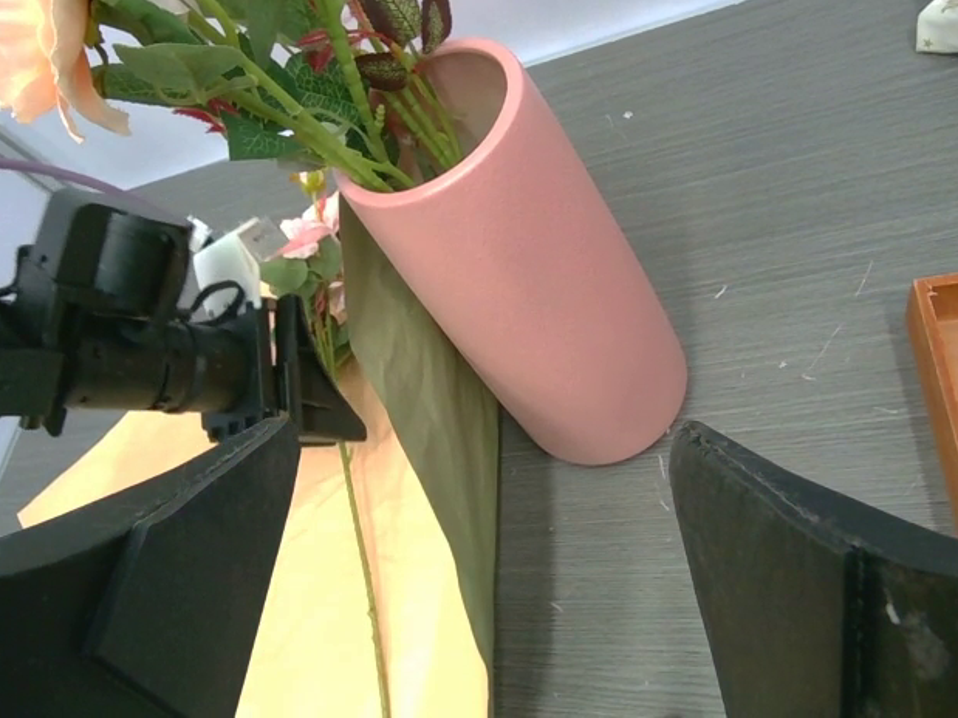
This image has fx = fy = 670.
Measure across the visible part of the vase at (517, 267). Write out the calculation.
Actual size ≈ 9.8 cm
Endpoints: (439, 324), (606, 203)
Apparent size = √((606 − 439)² + (324 − 203)²) = 206 px
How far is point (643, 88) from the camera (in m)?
0.609
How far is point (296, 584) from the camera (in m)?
0.514
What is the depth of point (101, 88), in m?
0.186
